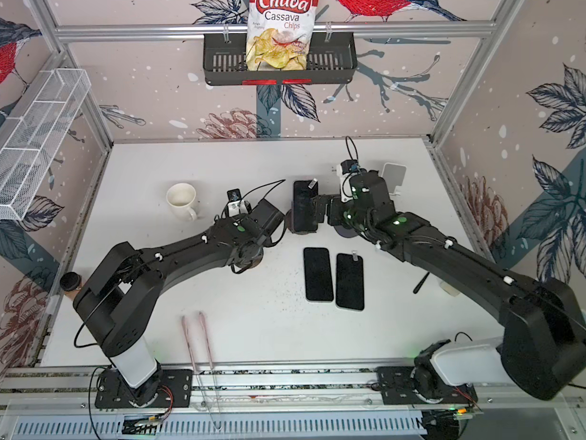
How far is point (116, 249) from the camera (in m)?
0.487
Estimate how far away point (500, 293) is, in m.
0.456
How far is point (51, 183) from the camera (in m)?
0.965
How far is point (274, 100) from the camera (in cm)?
116.6
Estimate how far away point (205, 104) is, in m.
1.173
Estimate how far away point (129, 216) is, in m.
1.035
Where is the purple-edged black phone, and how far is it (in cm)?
(302, 188), 94.4 cm
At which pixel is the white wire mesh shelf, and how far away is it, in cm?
(55, 95), 91.6 cm
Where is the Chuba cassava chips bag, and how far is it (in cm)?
(279, 36), 87.5 cm
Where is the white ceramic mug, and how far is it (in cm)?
(180, 196), 100.4 cm
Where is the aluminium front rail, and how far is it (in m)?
(18, 388), 0.762 m
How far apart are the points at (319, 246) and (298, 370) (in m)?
0.309
